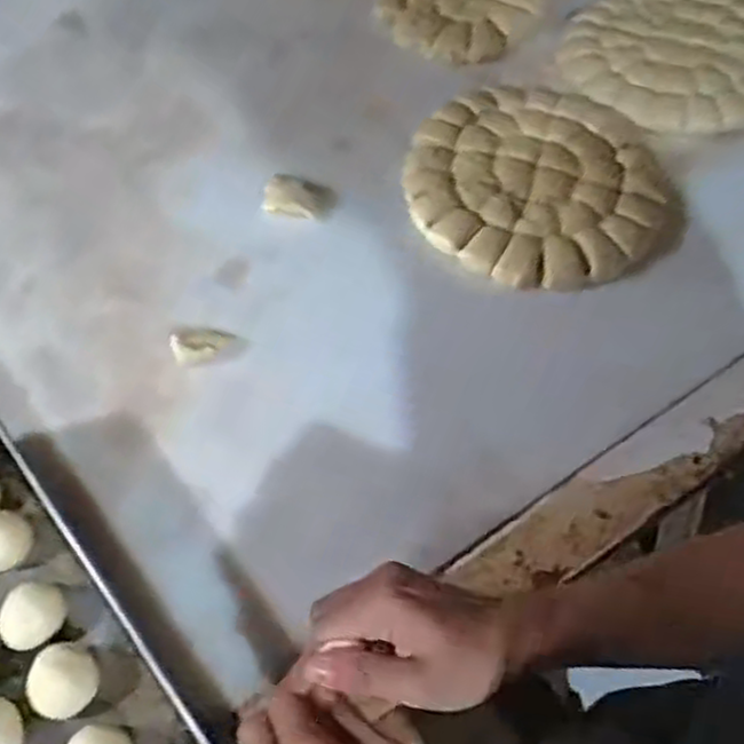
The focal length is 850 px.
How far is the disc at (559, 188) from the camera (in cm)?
89.4
